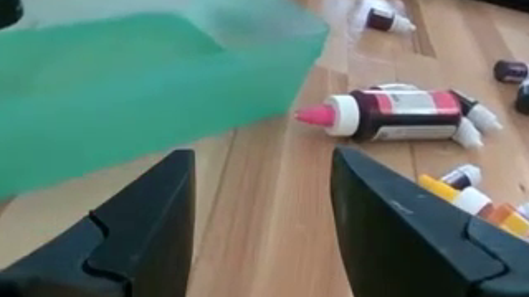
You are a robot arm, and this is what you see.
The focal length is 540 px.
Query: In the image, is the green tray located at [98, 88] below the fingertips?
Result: no
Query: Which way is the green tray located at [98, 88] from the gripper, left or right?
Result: left
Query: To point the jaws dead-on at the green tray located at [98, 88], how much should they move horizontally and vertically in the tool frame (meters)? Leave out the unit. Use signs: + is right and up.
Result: (-0.071, -0.039)
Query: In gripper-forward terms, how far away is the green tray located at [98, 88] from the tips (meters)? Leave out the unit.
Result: 0.155
